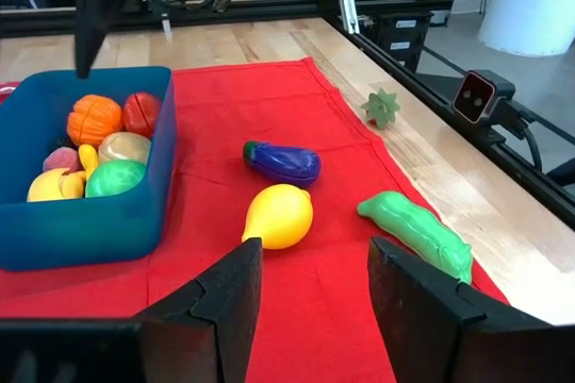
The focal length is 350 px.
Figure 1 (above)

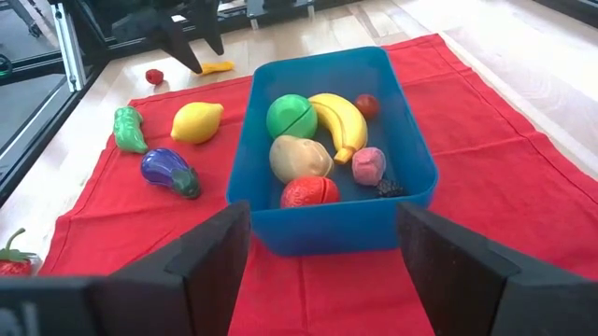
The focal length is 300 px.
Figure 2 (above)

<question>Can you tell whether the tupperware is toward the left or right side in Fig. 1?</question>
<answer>left</answer>
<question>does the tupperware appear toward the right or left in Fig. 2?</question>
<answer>right</answer>
